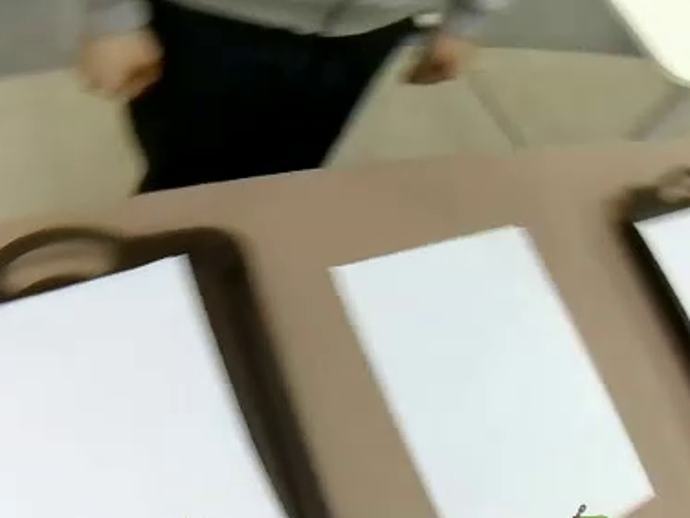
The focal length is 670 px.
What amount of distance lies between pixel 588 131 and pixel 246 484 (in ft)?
6.979

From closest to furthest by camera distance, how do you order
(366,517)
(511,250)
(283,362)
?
(366,517)
(283,362)
(511,250)

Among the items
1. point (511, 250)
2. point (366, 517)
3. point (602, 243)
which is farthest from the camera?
point (602, 243)

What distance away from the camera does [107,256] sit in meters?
0.491

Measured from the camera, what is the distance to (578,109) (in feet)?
7.541

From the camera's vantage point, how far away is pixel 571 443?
1.791 feet

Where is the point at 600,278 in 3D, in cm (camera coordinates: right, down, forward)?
(26.5, 1.6, 65.5)

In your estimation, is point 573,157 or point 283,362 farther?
point 573,157

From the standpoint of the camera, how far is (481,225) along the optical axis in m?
0.637

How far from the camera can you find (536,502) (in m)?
0.508

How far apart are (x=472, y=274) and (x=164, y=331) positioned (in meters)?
0.283

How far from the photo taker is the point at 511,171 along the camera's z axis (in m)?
0.689

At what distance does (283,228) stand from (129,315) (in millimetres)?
154

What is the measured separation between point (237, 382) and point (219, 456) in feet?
0.187

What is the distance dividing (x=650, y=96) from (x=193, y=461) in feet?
8.676

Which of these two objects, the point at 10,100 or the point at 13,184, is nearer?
the point at 13,184

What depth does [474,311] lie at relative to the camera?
1.915ft

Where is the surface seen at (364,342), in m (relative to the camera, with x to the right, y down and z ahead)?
(0.015, 0.067, 0.534)

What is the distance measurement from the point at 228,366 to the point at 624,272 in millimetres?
435

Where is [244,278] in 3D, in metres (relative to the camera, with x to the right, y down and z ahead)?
(-0.076, 0.014, 0.503)

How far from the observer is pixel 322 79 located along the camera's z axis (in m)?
0.781

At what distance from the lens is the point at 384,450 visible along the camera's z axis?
49.3 centimetres

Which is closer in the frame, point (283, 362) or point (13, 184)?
point (283, 362)
